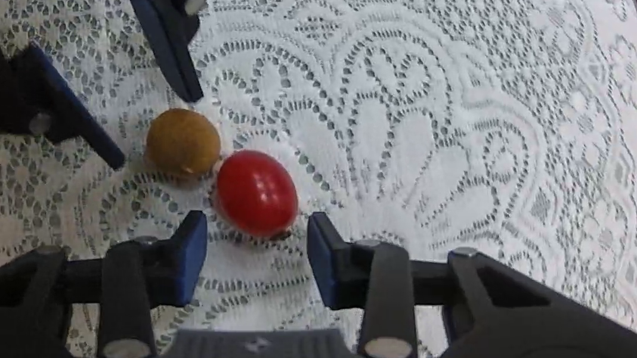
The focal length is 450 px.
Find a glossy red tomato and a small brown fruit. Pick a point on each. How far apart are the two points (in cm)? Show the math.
Glossy red tomato: pixel (256, 195), depth ~ 15.9 cm
Small brown fruit: pixel (183, 143), depth ~ 16.6 cm
Offset in the image plane ~ 3.3 cm
Depth offset = 16.6 - 15.9 = 0.7 cm
Straight-line distance = sqrt(offset in the image plane**2 + depth offset**2) = sqrt(3.3**2 + 0.7**2) = 3.4 cm
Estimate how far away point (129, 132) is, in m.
0.181
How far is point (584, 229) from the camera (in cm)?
21.9
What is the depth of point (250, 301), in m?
0.175
